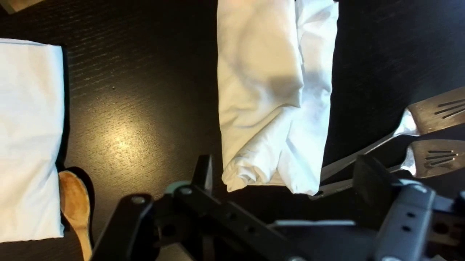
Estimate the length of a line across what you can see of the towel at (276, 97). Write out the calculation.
Physical span ≈ 15.6 cm
Opposite edges: (218, 97), (330, 97)
Span in the image = 330 - 218 = 112 px
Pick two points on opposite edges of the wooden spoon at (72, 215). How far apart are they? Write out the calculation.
Physical span ≈ 3.5 cm
Opposite edges: (64, 216), (89, 215)
Span in the image = √((89 - 64)² + (216 - 215)²) = 25 px
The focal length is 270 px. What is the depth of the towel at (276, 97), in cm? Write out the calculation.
Depth = focal length · physical span / span in the image = 270 · 15.6 / 112 = 37.6 cm
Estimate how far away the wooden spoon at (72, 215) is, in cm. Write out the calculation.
Depth = focal length · physical span / span in the image = 270 · 3.5 / 25 = 37.8 cm
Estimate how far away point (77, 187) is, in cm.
38.2
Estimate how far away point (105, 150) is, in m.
0.385
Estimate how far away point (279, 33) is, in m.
0.361
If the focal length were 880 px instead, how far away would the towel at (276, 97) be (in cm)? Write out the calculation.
Depth = focal length · physical span / span in the image = 880 · 15.6 / 112 = 122.6 cm
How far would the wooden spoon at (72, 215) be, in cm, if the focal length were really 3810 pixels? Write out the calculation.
Depth = focal length · physical span / span in the image = 3810 · 3.5 / 25 = 533.4 cm
